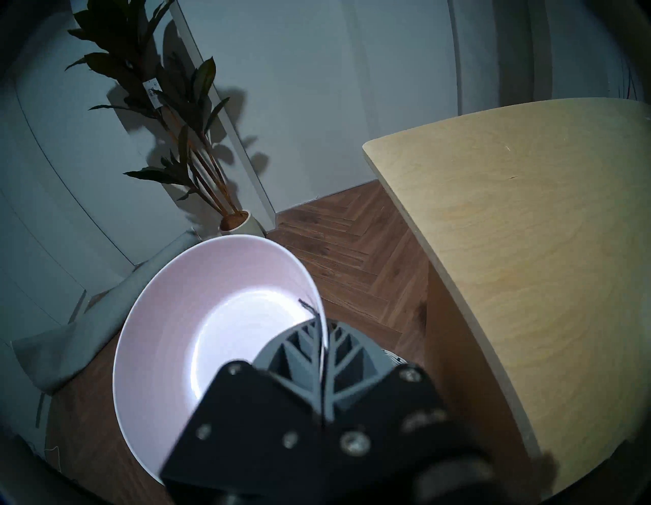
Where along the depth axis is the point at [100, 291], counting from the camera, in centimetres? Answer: 180.9 centimetres
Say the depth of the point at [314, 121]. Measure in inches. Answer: 57.2 inches
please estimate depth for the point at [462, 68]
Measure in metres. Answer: 1.326 metres
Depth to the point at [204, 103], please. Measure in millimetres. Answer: 1090 millimetres
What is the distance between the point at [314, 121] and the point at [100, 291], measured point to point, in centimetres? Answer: 217.2 centimetres
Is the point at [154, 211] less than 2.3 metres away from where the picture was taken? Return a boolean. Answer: true
